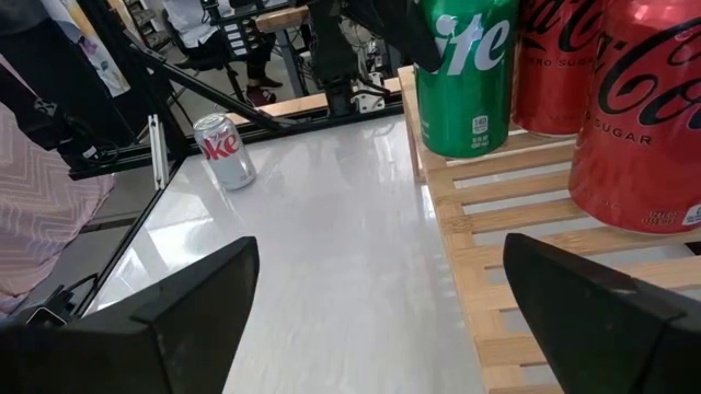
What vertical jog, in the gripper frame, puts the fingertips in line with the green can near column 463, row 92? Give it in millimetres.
39 mm up

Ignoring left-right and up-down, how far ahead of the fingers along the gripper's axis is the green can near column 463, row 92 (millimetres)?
140 mm

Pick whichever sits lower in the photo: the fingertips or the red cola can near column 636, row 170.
the fingertips

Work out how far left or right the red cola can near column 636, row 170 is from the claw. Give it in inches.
4.8 in to the right

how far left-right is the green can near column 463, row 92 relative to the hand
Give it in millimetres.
62 mm to the right

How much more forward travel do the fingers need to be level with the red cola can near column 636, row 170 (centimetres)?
6.1 cm

